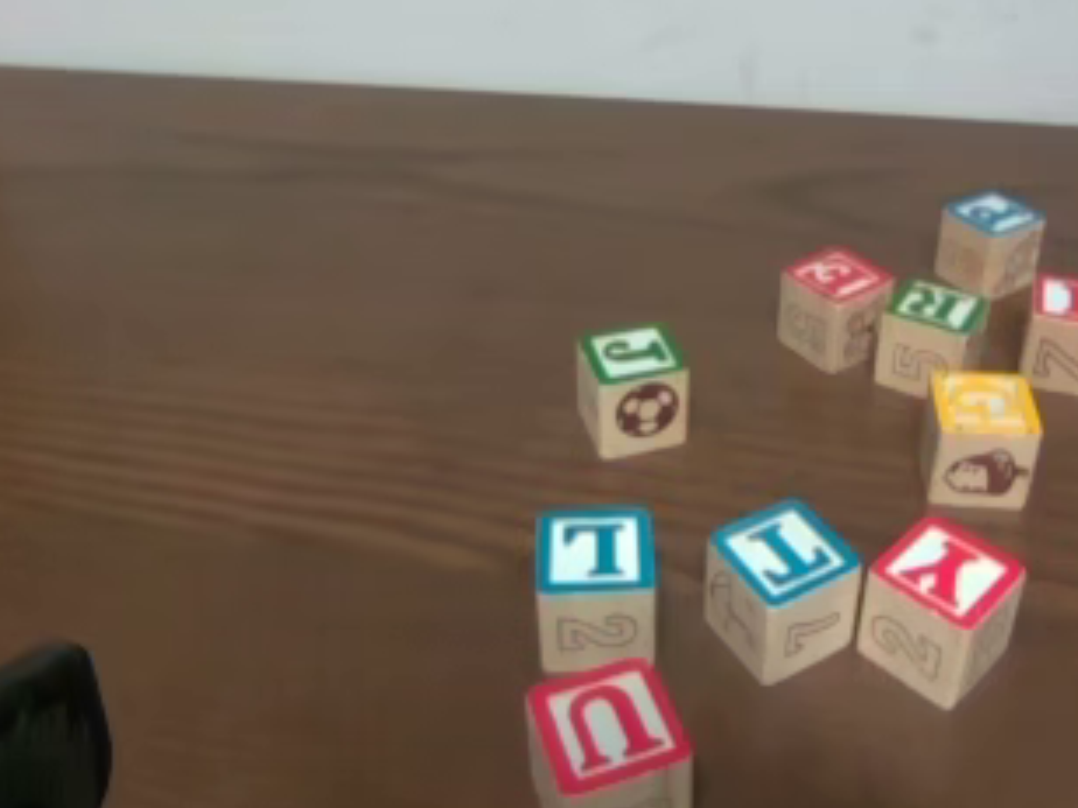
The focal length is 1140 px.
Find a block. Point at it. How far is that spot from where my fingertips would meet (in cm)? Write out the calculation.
Where the fingertips would meet: at (622, 711), depth ≈ 9.5 cm
Block: at (943, 603), depth ≈ 28.0 cm
Ahead = object depth - fingertip depth = 28.0 - 9.5 = 18.5 cm
Right of the fingertips ≈ 7.7 cm
Down from the fingertips ≈ 3.9 cm
Straight-line distance = √(ahead² + right² + down²) = √(18.5² + 7.7² + 3.9²) = 20.4 cm
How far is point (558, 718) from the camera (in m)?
0.253
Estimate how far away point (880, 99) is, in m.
0.609
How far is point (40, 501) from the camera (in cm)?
35.8
